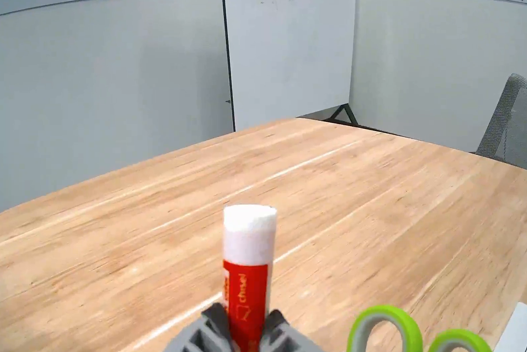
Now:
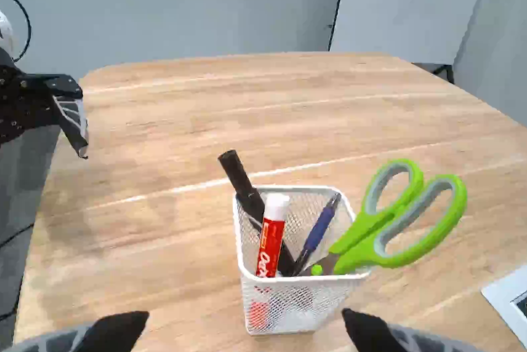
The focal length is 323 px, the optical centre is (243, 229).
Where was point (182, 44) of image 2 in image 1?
[90, 154]
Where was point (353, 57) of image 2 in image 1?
[260, 130]
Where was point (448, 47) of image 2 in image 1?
[341, 89]
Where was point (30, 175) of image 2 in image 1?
out of view
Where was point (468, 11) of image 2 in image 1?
[348, 49]
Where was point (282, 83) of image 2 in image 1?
[197, 182]
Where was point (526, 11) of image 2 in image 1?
[402, 29]
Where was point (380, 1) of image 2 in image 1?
[267, 67]
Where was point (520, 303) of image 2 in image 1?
out of view
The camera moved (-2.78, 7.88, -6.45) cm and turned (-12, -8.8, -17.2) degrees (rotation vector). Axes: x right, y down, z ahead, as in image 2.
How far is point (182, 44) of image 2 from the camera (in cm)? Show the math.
Match in image 1: (90, 154)
Lens distortion: too large to triangulate
Estimated depth ≈ 186.7 cm
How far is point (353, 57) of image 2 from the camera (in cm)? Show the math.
Match in image 1: (260, 130)
Lens distortion: too large to triangulate
Estimated depth ≈ 89.8 cm
